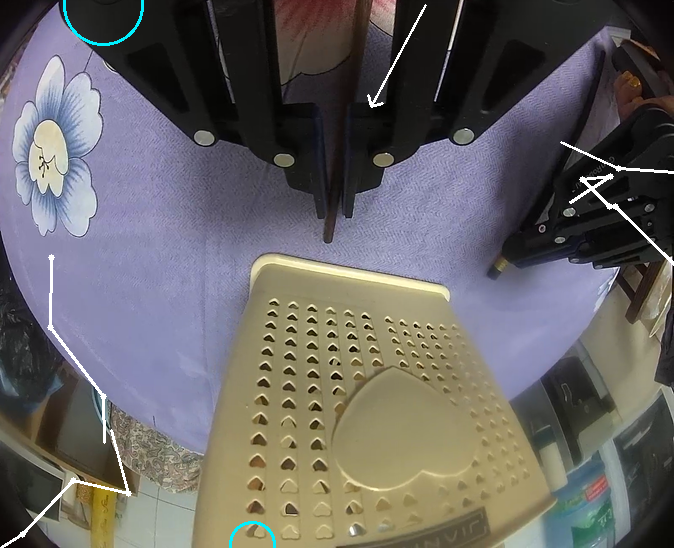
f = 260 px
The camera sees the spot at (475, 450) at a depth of 7.0 centimeters.
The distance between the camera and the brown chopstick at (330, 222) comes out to 13.3 centimeters.
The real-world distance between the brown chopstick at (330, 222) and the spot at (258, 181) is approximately 4.3 centimeters.
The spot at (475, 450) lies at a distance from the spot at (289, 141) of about 12.5 centimeters.
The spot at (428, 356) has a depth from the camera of 11.5 centimeters.
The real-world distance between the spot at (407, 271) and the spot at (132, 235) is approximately 17.7 centimeters.
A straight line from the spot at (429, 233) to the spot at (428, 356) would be 7.0 centimeters long.
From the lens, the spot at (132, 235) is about 12.4 centimeters away.
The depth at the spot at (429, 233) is 14.3 centimeters.
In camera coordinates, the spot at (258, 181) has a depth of 11.7 centimeters.
